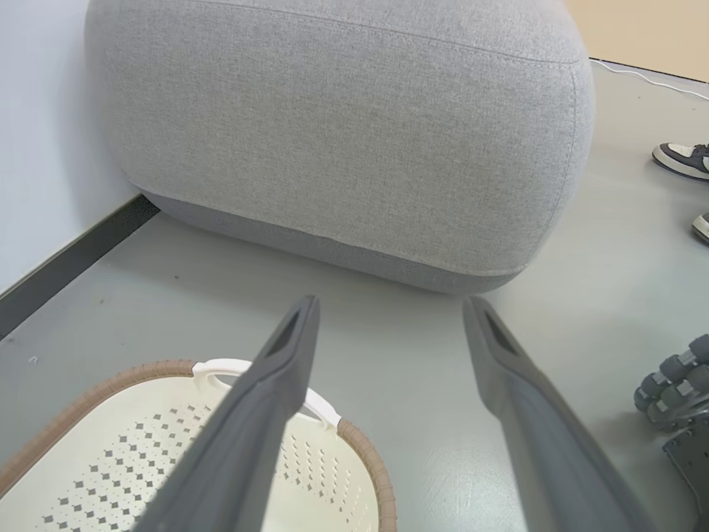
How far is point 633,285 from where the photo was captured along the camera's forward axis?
1.735 ft

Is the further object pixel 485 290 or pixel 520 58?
pixel 485 290

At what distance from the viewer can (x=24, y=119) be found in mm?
412

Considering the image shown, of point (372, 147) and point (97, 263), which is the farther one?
point (97, 263)

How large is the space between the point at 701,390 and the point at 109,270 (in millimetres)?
685

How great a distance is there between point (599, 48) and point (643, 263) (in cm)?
150.5

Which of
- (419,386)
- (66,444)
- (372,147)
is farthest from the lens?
(419,386)

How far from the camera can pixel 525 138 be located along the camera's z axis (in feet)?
0.92

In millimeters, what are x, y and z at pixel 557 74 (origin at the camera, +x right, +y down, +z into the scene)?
(161, -153, 266)

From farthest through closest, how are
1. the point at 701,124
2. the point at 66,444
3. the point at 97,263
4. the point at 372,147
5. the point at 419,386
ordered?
the point at 701,124 → the point at 97,263 → the point at 419,386 → the point at 372,147 → the point at 66,444

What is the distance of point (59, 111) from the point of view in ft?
1.45

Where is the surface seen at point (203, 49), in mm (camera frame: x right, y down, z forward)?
(-137, -197, 337)

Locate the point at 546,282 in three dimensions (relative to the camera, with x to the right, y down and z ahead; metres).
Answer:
(0.294, 0.027, 0.530)

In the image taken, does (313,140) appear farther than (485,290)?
No

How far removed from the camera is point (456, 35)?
0.27 meters

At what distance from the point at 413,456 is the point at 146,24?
49.0 centimetres

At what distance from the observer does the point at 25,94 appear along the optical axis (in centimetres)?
40.4

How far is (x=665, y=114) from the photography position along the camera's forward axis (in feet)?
3.61

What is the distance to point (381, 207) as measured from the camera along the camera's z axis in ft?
1.19

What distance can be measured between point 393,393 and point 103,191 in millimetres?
477

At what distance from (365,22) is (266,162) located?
0.533 feet

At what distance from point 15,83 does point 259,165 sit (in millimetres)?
271

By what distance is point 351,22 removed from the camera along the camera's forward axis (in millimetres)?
291
